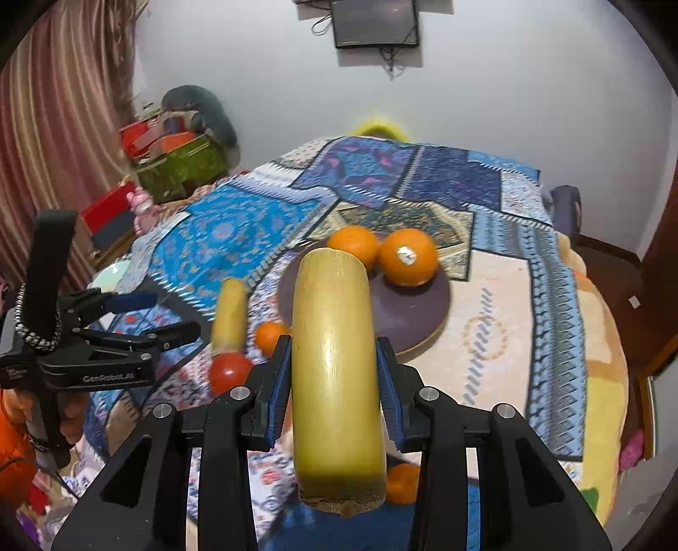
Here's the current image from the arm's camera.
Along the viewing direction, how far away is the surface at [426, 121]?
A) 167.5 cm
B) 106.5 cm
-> B
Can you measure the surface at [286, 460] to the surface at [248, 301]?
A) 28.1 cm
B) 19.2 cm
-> B
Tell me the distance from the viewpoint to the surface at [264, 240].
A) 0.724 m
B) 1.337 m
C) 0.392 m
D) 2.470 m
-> C
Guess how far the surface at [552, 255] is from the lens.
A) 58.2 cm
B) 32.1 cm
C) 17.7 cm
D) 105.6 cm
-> B
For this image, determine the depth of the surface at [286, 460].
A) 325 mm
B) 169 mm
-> B
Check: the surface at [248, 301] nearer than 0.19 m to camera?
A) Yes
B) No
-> B
